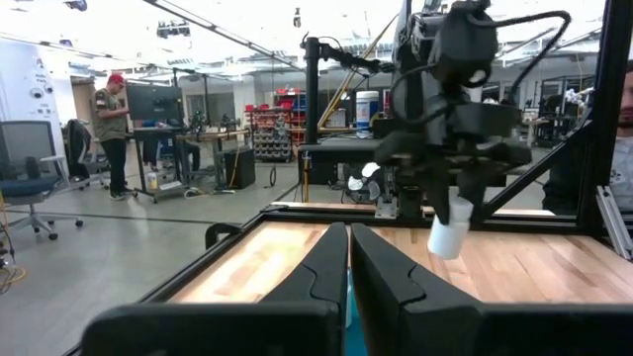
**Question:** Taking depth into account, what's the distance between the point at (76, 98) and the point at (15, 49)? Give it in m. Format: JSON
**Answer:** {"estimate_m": 0.89}

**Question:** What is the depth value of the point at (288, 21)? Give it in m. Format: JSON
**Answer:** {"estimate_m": 4.76}

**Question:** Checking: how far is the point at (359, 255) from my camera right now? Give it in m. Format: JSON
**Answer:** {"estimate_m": 0.09}

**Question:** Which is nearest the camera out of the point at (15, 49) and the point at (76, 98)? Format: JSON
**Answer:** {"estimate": "point at (15, 49)"}

